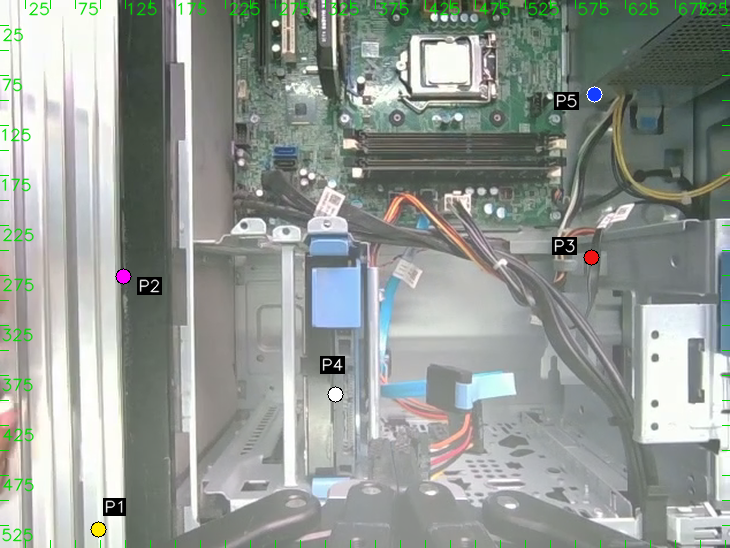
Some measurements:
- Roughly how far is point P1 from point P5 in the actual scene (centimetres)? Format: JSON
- {"answer_cm": 50.5}
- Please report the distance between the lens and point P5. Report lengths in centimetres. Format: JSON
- {"answer_cm": 33.1}
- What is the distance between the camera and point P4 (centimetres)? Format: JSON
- {"answer_cm": 20.3}
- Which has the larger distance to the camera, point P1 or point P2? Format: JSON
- {"answer": "point P1"}
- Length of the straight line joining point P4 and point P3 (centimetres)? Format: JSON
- {"answer_cm": 18.2}
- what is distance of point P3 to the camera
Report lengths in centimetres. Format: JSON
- {"answer_cm": 27.9}
